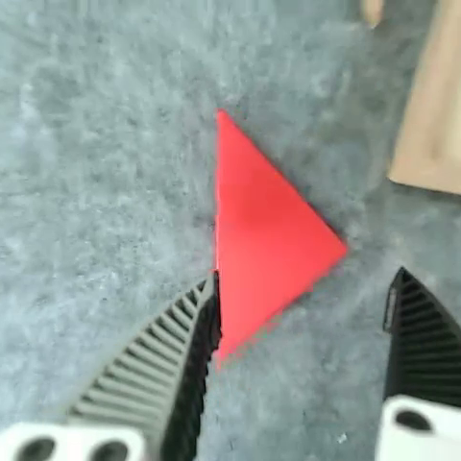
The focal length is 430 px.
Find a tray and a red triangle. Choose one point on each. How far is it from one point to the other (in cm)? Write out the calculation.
Tray: at (459, 167), depth ≈ 14.3 cm
Red triangle: at (263, 235), depth ≈ 15.4 cm
Gap in the image plane ≈ 6.8 cm
Depth gap = 15.4 − 14.3 = 1.1 cm
Straight-line distance = √(gap in the image plane² + depth gap²) = √(6.8² + 1.1²) = 6.9 cm
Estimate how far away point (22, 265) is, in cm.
16.1
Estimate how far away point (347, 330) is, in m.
0.17
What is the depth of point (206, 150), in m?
0.15
